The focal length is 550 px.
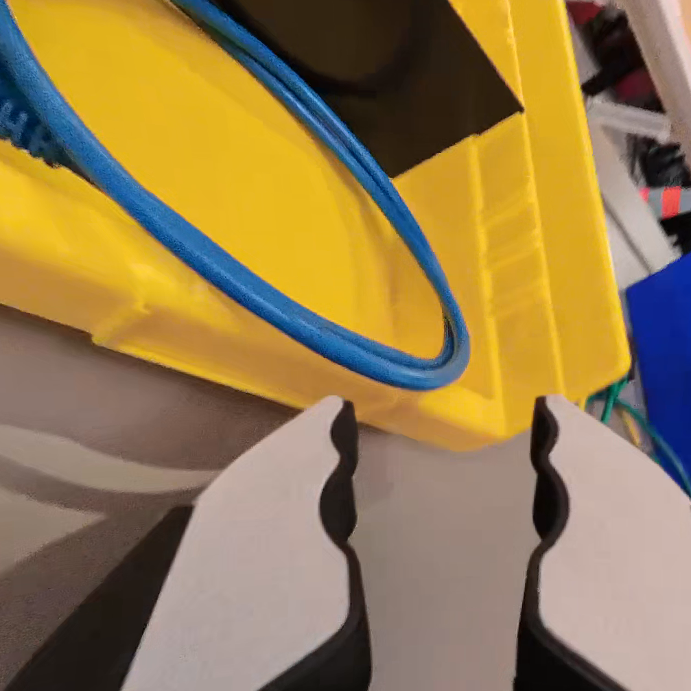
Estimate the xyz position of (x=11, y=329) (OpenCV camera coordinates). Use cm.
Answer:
(-8.0, -0.1, 15.9)

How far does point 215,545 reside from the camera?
85 millimetres

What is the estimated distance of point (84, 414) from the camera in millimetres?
161

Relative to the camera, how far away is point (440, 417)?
188 millimetres

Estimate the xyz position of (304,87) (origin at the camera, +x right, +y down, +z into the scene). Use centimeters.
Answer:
(-1.1, -9.7, 24.6)

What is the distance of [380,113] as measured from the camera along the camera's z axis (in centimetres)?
27.0

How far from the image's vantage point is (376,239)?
0.281 m

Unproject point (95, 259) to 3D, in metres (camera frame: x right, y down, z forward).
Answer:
(-0.046, -0.014, 0.124)

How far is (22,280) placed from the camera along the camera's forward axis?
12.6cm

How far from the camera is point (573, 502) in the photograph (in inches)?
3.28

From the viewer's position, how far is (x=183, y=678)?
6.4cm

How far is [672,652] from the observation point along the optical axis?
0.056 metres
